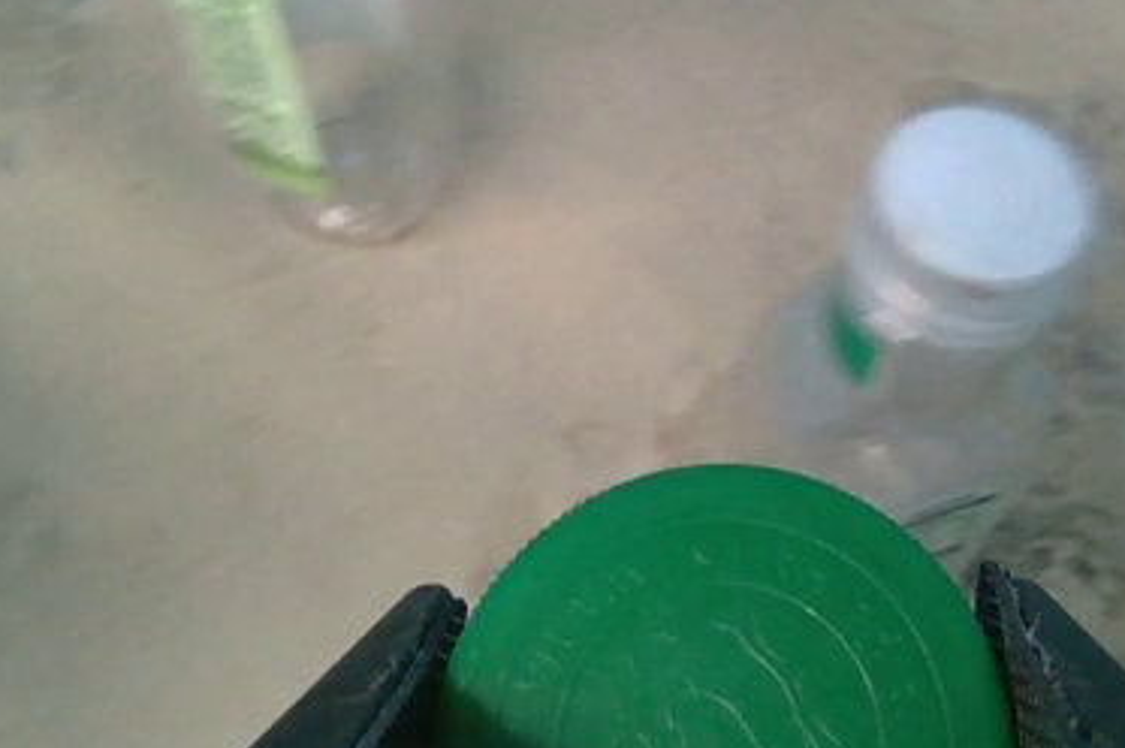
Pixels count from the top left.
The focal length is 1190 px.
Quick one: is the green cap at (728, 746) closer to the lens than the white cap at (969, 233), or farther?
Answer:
Closer
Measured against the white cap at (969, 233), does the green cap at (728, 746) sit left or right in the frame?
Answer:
Left
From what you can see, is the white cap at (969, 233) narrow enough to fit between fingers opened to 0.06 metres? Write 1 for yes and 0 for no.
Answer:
1
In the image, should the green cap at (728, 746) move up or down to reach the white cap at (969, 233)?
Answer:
Up
